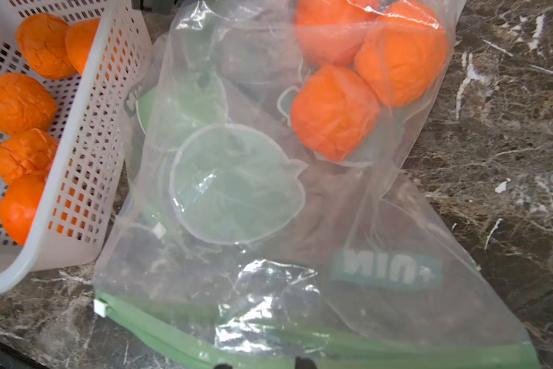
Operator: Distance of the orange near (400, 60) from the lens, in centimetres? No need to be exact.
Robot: Around 21 centimetres
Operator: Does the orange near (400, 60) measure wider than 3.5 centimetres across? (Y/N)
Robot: Y
